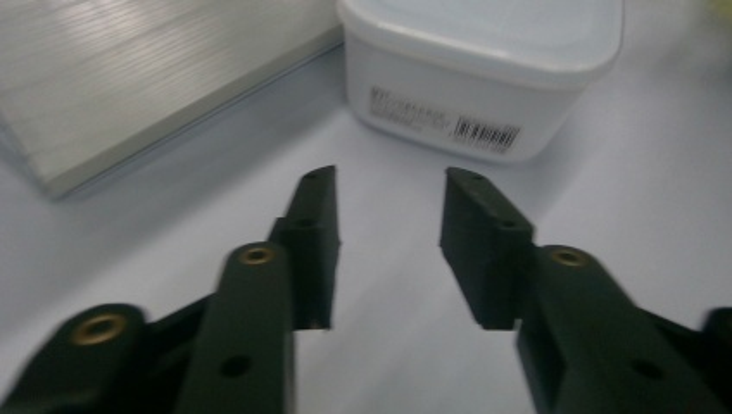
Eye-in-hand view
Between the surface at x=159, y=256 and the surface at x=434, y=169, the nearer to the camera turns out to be the surface at x=159, y=256.
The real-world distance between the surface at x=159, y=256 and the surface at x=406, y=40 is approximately 13 centimetres.
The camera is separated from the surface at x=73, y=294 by 15 centimetres.
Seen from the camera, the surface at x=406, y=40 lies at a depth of 14 centimetres.
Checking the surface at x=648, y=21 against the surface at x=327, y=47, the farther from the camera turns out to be the surface at x=648, y=21.
